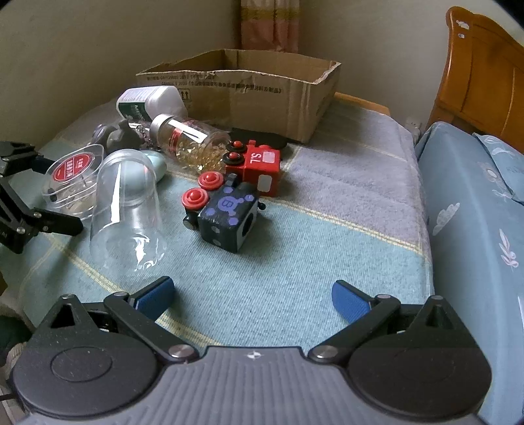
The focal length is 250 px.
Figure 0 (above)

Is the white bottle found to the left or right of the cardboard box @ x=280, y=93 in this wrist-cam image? left
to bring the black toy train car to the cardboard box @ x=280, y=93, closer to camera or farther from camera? farther
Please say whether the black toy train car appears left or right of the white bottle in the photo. right
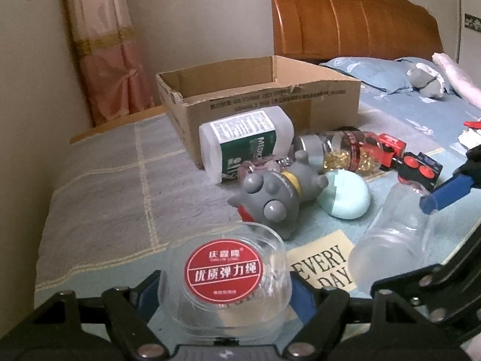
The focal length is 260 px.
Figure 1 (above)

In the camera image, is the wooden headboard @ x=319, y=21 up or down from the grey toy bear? up
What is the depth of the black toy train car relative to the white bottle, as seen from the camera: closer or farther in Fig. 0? closer
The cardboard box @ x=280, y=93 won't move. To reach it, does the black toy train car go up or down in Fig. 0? up
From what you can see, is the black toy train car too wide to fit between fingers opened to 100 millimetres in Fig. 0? No.
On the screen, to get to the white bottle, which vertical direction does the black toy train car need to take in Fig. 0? up
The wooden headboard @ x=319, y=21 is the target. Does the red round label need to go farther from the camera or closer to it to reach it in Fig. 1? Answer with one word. farther
